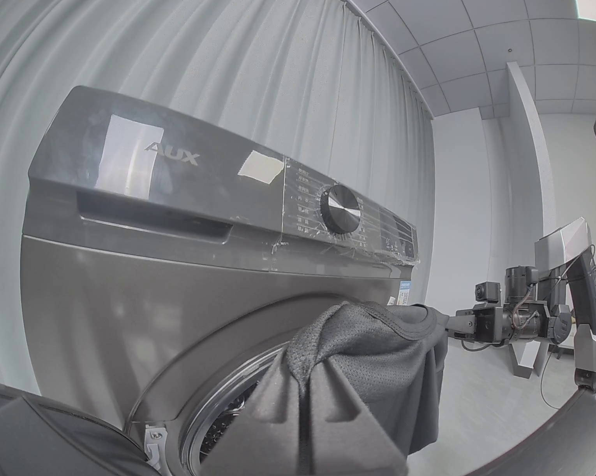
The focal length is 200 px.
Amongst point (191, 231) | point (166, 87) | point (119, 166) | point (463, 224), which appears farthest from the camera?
point (463, 224)

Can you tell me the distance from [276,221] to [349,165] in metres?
1.08

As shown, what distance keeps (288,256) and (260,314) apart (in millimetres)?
70

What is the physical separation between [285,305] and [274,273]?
0.159 feet

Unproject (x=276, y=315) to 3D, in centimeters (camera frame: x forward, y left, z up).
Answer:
(21.7, 2.4, -8.7)

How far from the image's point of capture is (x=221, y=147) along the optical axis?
16.3 cm

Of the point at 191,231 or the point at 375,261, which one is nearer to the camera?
the point at 191,231

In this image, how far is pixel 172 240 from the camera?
0.462 ft

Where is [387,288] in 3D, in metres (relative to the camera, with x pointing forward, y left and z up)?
(0.350, -0.165, -0.095)

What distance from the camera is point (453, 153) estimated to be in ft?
7.01

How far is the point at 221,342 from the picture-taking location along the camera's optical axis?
0.18m

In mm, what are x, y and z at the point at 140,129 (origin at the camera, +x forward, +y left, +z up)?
(119, 121, 84)

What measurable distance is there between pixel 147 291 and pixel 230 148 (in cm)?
13.9

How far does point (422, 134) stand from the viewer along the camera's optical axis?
2.06m

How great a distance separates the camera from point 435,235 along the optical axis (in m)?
2.19

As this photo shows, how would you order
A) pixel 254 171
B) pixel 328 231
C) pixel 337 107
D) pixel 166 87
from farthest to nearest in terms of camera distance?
pixel 337 107, pixel 166 87, pixel 328 231, pixel 254 171

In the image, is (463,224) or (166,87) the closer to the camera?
(166,87)

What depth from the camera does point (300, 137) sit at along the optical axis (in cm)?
90.4

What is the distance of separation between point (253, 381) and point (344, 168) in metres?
1.12

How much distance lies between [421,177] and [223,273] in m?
2.37

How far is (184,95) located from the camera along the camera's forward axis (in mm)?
566

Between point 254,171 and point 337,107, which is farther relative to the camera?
point 337,107

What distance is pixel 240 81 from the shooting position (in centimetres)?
69.0
